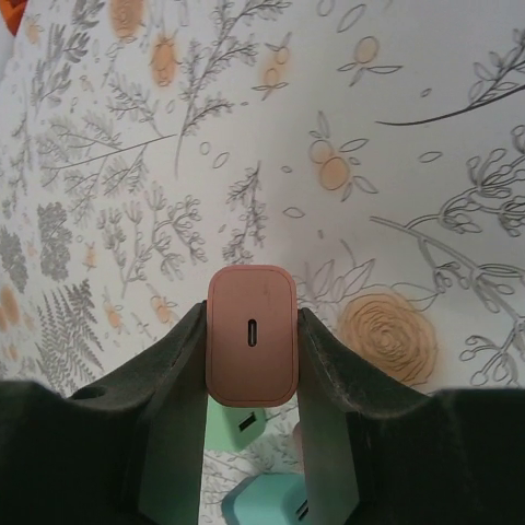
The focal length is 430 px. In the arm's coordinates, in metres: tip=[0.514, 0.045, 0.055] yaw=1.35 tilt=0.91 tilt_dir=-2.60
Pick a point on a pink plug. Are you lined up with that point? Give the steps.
Pink plug: at (252, 356)
Spot straight below the gripper: (317, 290)
Gap right in the picture ~ 0.017 m, after correcting for the viewing angle (in raw pixels, the point is left of the landing spot)
Gap up in the picture ~ -0.002 m
Picture right, in the arm's axes = (cos(yaw), sin(yaw)) = (cos(1.35), sin(1.35)) = (0.219, 0.976)
Picture up, in the arm's axes = (-sin(yaw), cos(yaw)) = (-0.976, 0.219)
Move = gap right * picture right + gap up * picture up = 0.017 * (0.219, 0.976) + (-0.002) * (-0.976, 0.219) = (0.006, 0.016) m
Target = tip + move = (0.514, 0.045) + (0.006, 0.016) = (0.520, 0.061) m
Length of the move = sqrt(0.006**2 + 0.016**2) = 0.017 m
Lined up (within 0.02 m)? 0.017 < 0.02, so yes
